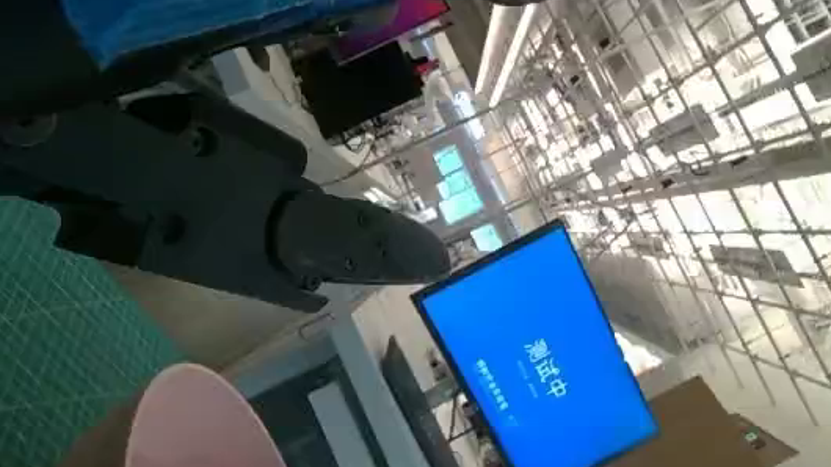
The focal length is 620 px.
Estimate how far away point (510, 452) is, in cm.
126.0
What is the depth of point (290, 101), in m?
1.58
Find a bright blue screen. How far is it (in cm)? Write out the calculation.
Pixel: (541, 376)
Endpoints: (469, 401), (608, 326)
Apparent span = √((608 - 469)² + (401 - 326)²) = 158 px
Real span ≈ 32.7 cm
Depth = focal length · real span / apparent span = 620 · 32.7 / 158 = 128.3 cm
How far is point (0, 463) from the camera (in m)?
0.32
